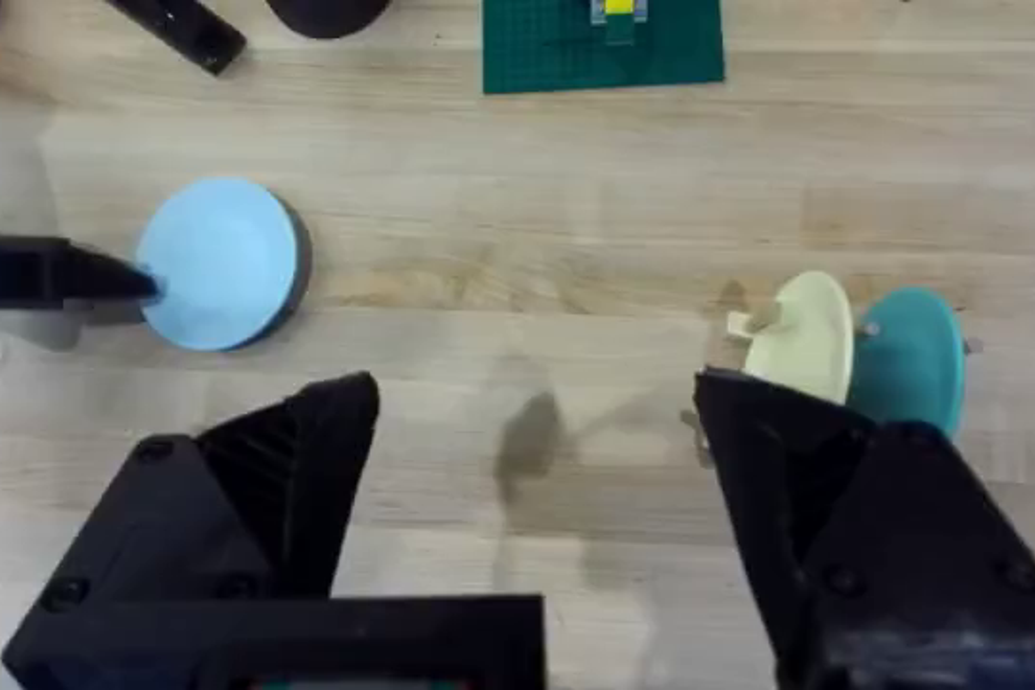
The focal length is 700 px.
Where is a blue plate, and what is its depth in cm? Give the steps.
Pixel: (219, 240)
Endpoints: (217, 179), (217, 349)
Span in pixels = 349 − 179 = 170 px
Physical span ≈ 11.6 cm
Distance from the camera = focal length × physical span ÷ span in pixels = 700 × 11.6 ÷ 170 = 47.8 cm
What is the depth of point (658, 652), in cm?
40.4
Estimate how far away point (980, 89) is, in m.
0.450
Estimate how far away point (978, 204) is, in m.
0.437
